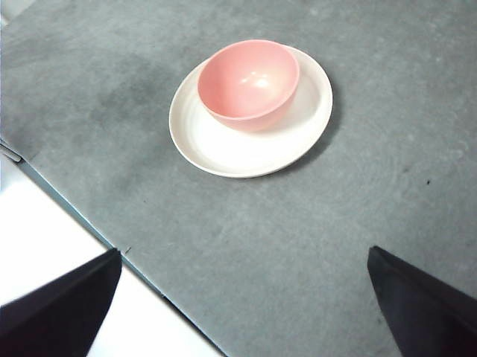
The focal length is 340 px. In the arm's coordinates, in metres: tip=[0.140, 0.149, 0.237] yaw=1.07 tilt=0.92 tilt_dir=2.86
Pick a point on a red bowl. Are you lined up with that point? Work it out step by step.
Red bowl: pixel (250, 83)
Where the gripper would land if lowered straight down: (307, 327)
Offset right in the image: about -0.046 m
Offset up in the image: about 0.288 m
Image right, in the arm's axes = (cos(yaw), sin(yaw)) = (cos(1.07), sin(1.07)) = (0.480, 0.877)
Image up, in the arm's axes = (-sin(yaw), cos(yaw)) = (-0.877, 0.480)
Move = offset right * image right + offset up * image up = -0.046 * (0.480, 0.877) + 0.288 * (-0.877, 0.480) = (-0.275, 0.098) m
Goal = tip + move = (0.140, 0.149) + (-0.275, 0.098) = (-0.135, 0.247) m
Length of the move = sqrt((-0.275)^2 + 0.098^2) = 0.292 m
Lined up (within 0.02 m)? 0.292 >= 0.02, so no
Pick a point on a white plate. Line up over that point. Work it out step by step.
White plate: pixel (238, 152)
Where the gripper would land if lowered straight down: (307, 327)
Offset right in the image: about -0.063 m
Offset up in the image: about 0.191 m
Image right, in the arm's axes = (cos(yaw), sin(yaw)) = (cos(1.07), sin(1.07)) = (0.480, 0.877)
Image up, in the arm's axes = (-sin(yaw), cos(yaw)) = (-0.877, 0.480)
Move = offset right * image right + offset up * image up = -0.063 * (0.480, 0.877) + 0.191 * (-0.877, 0.480) = (-0.198, 0.036) m
Goal = tip + move = (0.140, 0.149) + (-0.198, 0.036) = (-0.058, 0.185) m
Length of the move = sqrt((-0.198)^2 + 0.036^2) = 0.201 m
Already lined up (within 0.02 m)? 0.201 >= 0.02, so no
